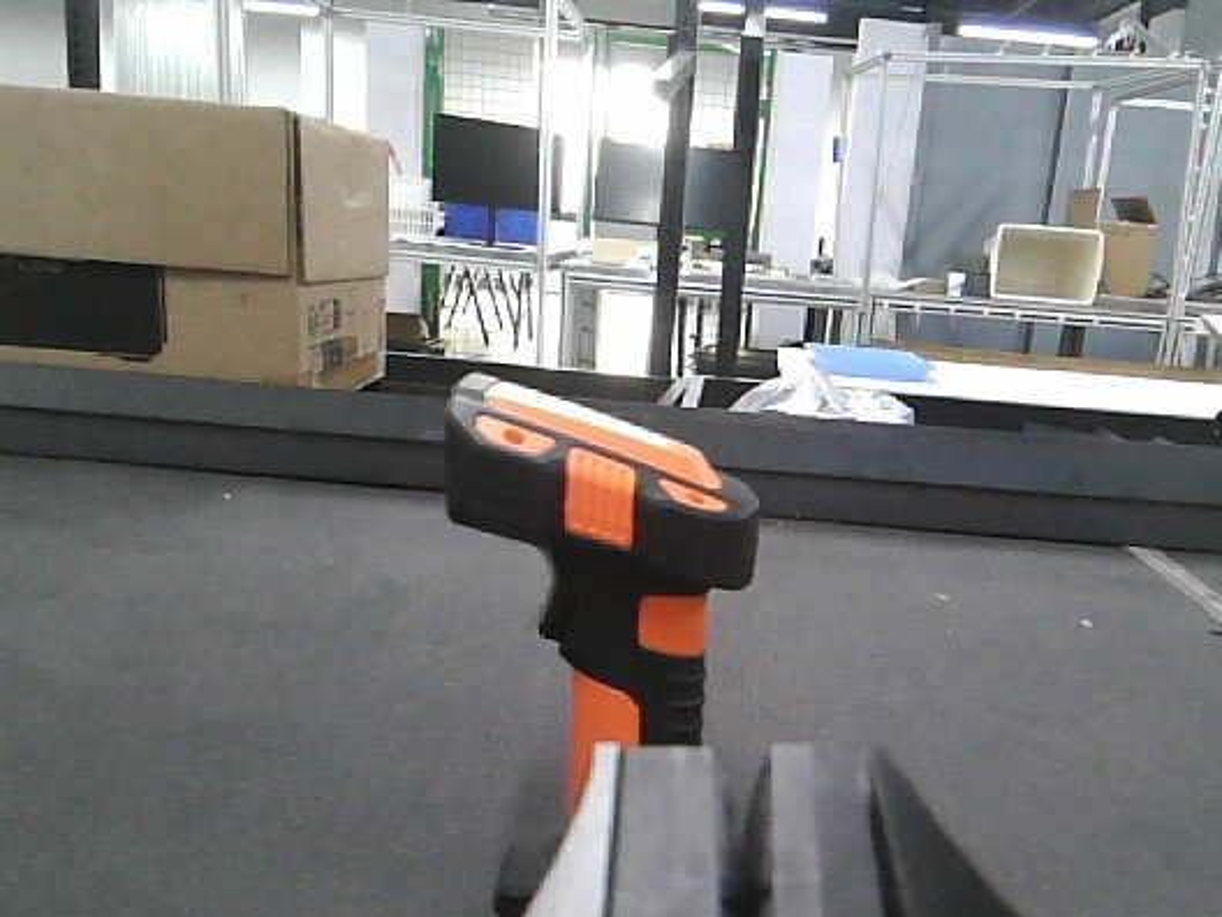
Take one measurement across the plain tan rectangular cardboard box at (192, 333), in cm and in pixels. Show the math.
Actual size: about 8.5 cm
Opposite edges: (191, 373), (195, 271)
Size in the image = sqrt((195 - 191)^2 + (373 - 271)^2) = 102 px
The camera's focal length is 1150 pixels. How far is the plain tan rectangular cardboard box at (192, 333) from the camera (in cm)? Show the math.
Distance = focal length * actual size / size in the image = 1150 * 8.5 / 102 = 95.8 cm
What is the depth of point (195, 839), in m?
0.440
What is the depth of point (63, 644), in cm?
60.3
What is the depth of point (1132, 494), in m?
0.951
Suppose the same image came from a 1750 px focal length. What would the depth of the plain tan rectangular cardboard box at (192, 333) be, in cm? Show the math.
Distance = focal length * actual size / size in the image = 1750 * 8.5 / 102 = 145.8 cm
